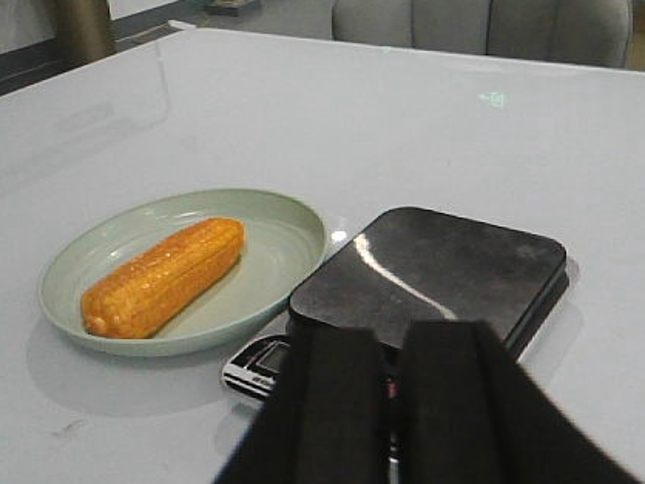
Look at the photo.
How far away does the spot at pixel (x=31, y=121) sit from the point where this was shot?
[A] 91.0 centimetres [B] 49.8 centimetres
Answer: A
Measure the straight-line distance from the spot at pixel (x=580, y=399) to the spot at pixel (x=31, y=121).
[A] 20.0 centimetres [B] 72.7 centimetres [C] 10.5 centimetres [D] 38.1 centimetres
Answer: B
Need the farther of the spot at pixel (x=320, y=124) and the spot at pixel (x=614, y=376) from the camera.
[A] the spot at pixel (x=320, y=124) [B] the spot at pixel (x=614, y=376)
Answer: A
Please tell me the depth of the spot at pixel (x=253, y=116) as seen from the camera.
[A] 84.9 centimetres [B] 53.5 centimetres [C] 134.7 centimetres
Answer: A
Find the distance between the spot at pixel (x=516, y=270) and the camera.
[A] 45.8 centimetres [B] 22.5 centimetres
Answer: A
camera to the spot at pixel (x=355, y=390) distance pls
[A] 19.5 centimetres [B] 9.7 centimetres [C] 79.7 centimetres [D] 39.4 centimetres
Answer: B
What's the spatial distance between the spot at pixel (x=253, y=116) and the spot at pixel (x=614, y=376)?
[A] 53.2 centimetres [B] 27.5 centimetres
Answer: A
